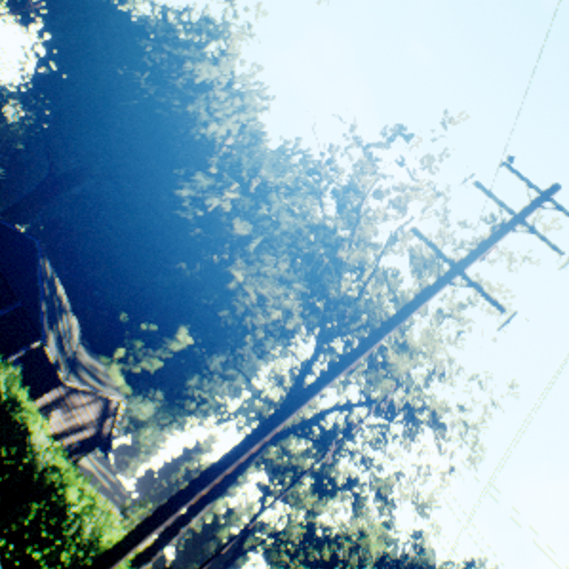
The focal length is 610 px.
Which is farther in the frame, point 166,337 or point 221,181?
point 166,337

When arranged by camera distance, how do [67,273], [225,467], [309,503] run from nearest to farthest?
1. [225,467]
2. [309,503]
3. [67,273]

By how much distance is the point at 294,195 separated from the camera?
63.0 meters

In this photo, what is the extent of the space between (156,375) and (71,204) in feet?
77.4

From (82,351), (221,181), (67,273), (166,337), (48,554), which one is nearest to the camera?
(48,554)

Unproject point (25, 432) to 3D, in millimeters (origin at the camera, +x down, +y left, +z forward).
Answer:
(4451, 8271, 23549)

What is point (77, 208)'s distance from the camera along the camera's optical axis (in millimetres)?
63247

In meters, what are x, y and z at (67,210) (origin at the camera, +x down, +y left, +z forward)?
(-7.96, 20.43, 63.01)

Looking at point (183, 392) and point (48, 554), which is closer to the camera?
point (48, 554)

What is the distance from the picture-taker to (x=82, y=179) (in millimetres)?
63456

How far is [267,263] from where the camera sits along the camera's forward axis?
64.9 m

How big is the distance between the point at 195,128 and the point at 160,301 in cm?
1707

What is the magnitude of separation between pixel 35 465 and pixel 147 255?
4048 cm

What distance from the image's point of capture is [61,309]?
1500 inches

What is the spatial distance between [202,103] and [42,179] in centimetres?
2429

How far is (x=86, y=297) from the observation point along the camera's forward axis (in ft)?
208

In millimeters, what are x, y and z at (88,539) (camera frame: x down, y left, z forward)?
(7284, 5638, 21934)

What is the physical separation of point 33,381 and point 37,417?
47.0 feet

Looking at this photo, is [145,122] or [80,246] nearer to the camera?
[145,122]

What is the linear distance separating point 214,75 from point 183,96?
22.4 feet

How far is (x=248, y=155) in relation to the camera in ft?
238

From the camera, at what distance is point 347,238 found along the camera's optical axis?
37.5 m

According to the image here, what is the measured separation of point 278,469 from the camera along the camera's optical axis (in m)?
55.8
